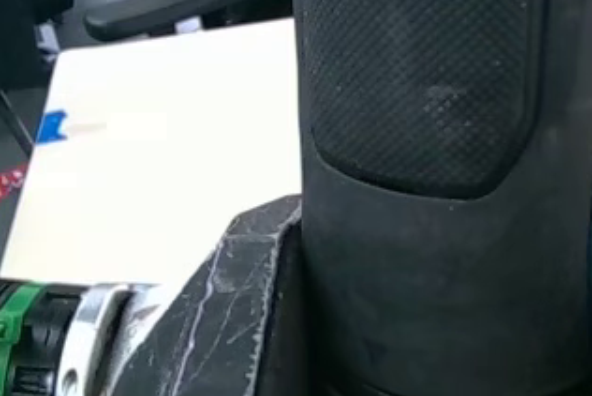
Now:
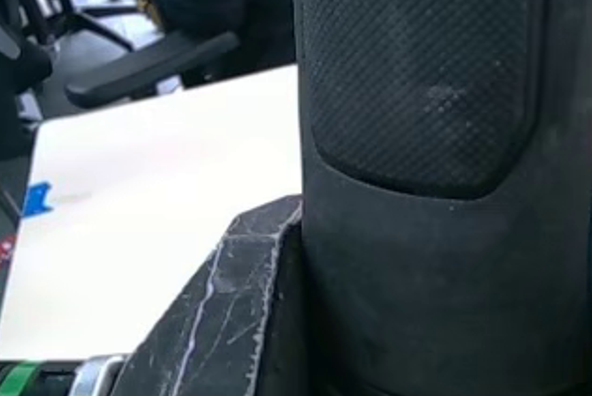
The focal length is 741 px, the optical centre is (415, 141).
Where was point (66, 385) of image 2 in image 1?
[71, 309]
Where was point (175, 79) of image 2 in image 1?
[195, 20]
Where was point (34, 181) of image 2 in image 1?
[50, 109]
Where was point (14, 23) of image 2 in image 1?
out of view
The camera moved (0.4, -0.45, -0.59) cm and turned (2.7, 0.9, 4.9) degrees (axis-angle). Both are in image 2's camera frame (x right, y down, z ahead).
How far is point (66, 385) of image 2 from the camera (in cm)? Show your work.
In image 1: (71, 309)
Lens distortion: small
With the camera's turn undone = (71, 309) rotated by (-2.7, -0.9, -4.9) degrees = (70, 378)
Parallax in y = 378 − 385 = -7 px, too small to triangulate
Depth ≈ 23.4 cm
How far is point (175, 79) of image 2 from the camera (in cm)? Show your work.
In image 1: (195, 20)
Lens distortion: small
With the camera's turn undone = (195, 20) rotated by (-2.7, -0.9, -4.9) degrees = (176, 75)
Parallax in y = 75 − 79 = -4 px, too small to triangulate
Depth ≈ 95.7 cm
